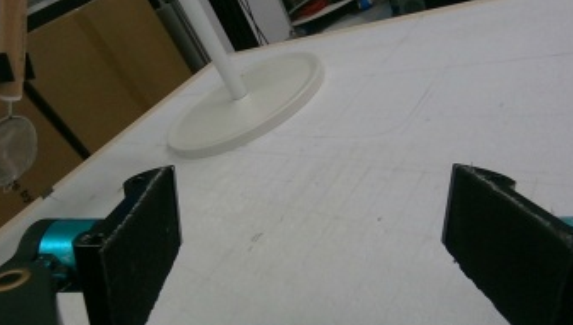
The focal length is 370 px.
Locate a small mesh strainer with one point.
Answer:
(5, 150)

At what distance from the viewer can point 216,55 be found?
423 millimetres

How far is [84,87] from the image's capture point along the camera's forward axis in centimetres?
177.9

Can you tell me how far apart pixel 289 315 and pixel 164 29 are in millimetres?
2157

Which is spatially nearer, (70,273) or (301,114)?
(70,273)

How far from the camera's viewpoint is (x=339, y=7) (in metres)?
2.82

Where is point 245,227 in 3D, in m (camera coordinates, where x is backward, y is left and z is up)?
(-0.266, 0.030, -0.047)

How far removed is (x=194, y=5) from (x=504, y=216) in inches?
15.36

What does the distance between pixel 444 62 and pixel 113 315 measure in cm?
33.7

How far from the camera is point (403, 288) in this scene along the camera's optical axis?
0.18 metres

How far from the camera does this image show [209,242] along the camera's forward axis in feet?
0.88

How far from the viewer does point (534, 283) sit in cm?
7.2

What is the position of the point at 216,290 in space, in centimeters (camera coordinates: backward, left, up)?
(-22.7, 4.4, -8.0)

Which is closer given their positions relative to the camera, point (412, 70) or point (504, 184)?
point (504, 184)

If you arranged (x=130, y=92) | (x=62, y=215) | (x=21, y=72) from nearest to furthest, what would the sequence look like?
(x=21, y=72) → (x=62, y=215) → (x=130, y=92)

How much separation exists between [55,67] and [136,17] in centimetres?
50.0

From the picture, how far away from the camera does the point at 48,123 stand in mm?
1676

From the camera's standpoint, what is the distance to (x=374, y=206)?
0.23m
